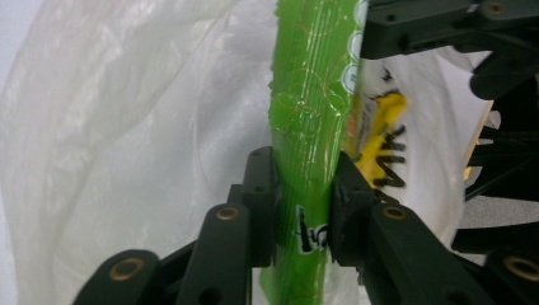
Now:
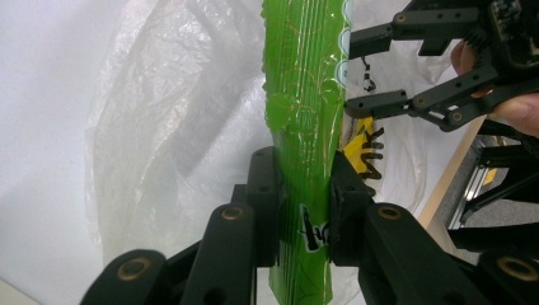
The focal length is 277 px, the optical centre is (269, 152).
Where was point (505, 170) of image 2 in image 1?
[478, 169]
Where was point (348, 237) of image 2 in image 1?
on the gripper
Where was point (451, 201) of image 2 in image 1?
hidden
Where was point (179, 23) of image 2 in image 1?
out of view
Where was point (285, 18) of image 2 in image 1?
moved
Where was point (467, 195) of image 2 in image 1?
hidden
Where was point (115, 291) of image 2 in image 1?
on the gripper
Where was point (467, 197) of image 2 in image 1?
hidden
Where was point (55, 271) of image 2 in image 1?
out of view
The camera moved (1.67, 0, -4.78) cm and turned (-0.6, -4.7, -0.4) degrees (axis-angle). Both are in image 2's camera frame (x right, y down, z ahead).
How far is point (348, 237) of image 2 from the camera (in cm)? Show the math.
In image 1: it moves with the camera, so can't triangulate
Depth ≈ 8.1 cm
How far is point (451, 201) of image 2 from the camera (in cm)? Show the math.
In image 1: hidden, so can't triangulate
Depth ≈ 125.9 cm
